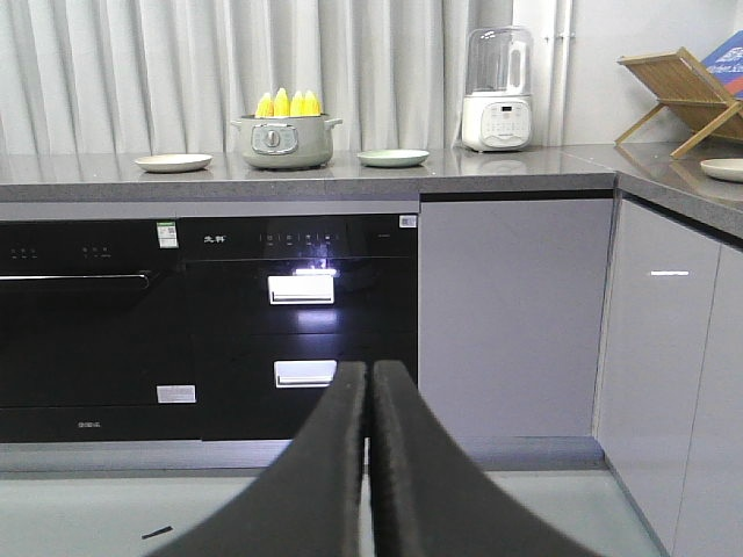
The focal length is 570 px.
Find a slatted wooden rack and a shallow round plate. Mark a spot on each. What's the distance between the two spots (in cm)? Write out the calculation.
Slatted wooden rack: pixel (685, 87), depth: about 156.2 cm
Shallow round plate: pixel (173, 163), depth: about 147.9 cm
Difference across the image: about 137.5 cm
Depth difference = 156.2 - 147.9 = 8.3 cm
Straight-line distance = sqrt(difference across the image^2 + depth difference^2) = sqrt(137.5^2 + 8.3^2) = 137.8 cm
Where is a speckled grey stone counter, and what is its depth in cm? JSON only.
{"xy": [511, 172], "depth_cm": 138.3}
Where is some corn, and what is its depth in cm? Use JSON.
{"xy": [282, 105], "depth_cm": 160.2}
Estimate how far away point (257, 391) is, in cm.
153.6
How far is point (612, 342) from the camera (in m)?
1.403
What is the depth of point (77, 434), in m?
1.571
